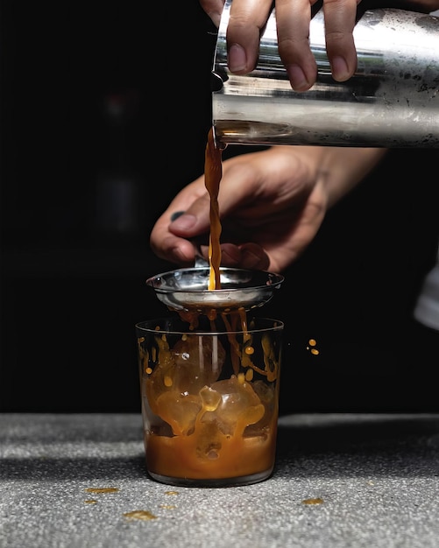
Prompt: Grasp planning: width of the glass tumbler?
Response: 8 centimeters

Prompt: Along the viewing direction, how far away is the metal cocktail strainer?
Response: 77 centimeters

